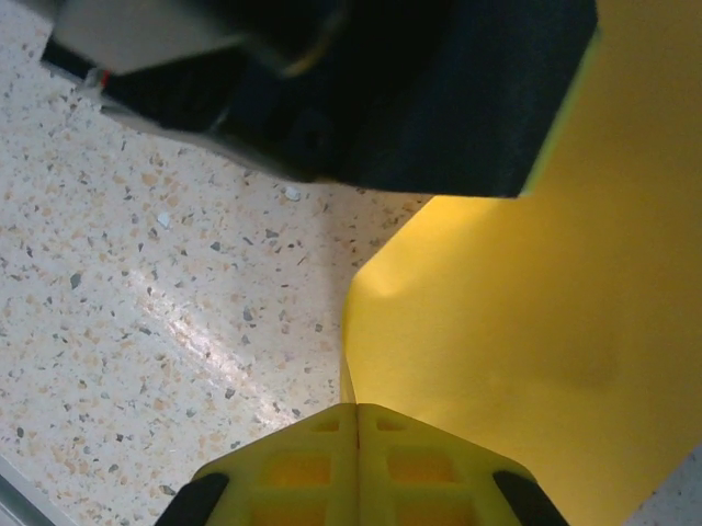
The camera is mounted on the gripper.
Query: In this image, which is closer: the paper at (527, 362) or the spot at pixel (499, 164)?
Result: The spot at pixel (499, 164)
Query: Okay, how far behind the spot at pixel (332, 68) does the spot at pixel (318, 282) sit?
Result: 7.1 cm
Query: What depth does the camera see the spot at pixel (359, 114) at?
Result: 6.2 cm
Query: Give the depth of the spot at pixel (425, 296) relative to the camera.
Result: 12.5 cm
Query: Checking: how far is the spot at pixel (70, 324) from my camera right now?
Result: 13.8 cm
